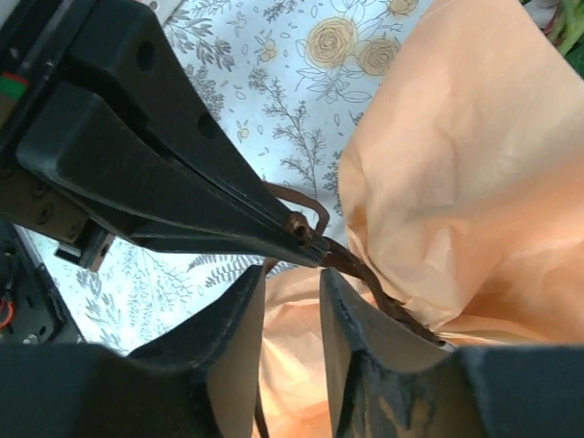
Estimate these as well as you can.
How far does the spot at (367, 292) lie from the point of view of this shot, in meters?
Approximately 0.217 meters.

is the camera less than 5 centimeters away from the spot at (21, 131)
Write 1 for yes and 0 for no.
0

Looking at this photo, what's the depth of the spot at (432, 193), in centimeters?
The spot at (432, 193) sits about 16.8 centimeters away.

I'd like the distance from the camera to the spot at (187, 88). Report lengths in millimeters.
Maybe 126 millimeters.

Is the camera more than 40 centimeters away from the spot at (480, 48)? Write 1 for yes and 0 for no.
0

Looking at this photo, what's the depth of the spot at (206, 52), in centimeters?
It's 35.4 centimeters away.

